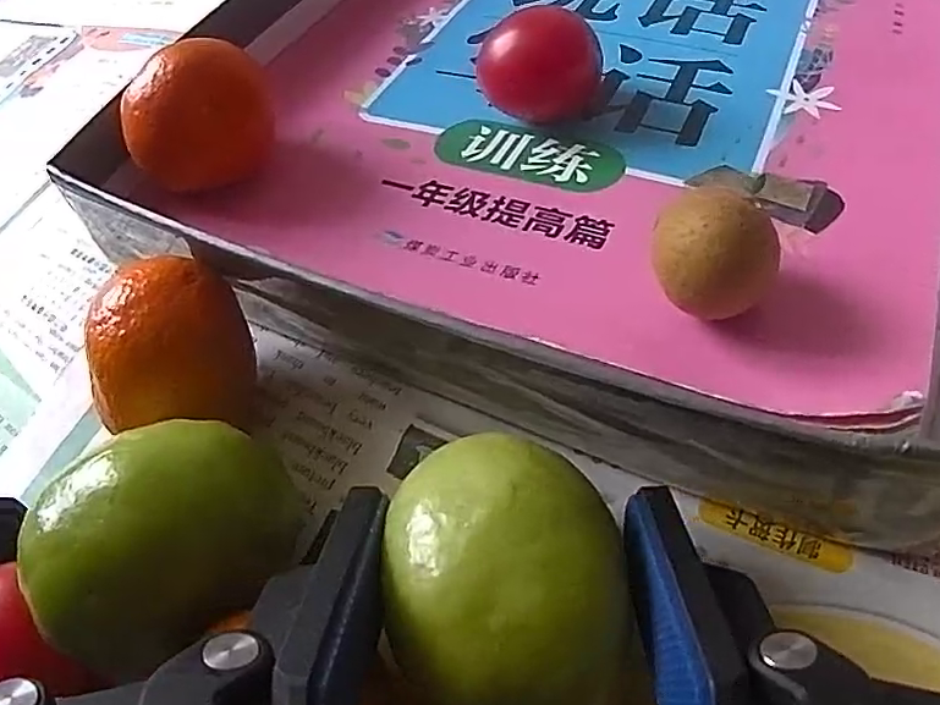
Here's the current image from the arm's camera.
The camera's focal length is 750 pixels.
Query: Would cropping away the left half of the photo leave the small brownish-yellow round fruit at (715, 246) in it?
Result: yes
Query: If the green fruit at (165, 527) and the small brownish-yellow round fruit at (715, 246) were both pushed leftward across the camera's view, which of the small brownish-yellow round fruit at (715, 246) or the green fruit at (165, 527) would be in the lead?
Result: the green fruit
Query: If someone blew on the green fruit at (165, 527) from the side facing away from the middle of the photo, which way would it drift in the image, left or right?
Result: right
